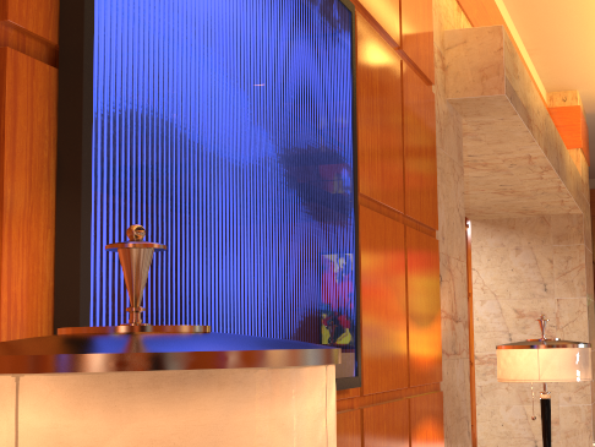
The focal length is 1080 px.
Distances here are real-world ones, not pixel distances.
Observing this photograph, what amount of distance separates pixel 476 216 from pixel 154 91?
9.92 meters

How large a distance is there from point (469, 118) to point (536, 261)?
559cm

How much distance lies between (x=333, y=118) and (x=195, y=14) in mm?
1173

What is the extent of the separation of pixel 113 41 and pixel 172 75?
28 centimetres

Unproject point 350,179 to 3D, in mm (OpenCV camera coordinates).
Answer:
(199, -164, 4023)

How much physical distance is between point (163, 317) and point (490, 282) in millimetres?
10161

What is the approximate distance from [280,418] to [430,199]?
4.61 metres

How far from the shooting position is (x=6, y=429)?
3.34 feet

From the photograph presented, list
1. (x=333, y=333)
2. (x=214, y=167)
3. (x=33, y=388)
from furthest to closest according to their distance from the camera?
(x=333, y=333) → (x=214, y=167) → (x=33, y=388)

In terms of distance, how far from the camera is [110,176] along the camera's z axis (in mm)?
2306

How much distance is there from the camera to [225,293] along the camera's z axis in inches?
112

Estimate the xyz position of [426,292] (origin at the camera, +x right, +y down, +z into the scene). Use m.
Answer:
(0.65, 0.34, 5.42)

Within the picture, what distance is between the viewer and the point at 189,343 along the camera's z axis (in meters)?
1.06

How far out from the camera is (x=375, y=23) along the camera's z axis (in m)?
4.76

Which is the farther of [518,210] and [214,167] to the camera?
[518,210]

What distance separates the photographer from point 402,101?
5.14 m

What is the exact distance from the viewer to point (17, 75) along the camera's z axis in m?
2.09

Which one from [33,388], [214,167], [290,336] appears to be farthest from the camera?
[290,336]

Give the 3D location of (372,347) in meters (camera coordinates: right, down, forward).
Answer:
(0.31, 0.50, 4.40)

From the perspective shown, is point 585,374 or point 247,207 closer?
point 247,207

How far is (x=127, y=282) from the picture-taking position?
1.23 meters

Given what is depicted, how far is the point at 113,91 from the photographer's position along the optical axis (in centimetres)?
233

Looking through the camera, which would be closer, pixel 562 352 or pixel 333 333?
pixel 333 333
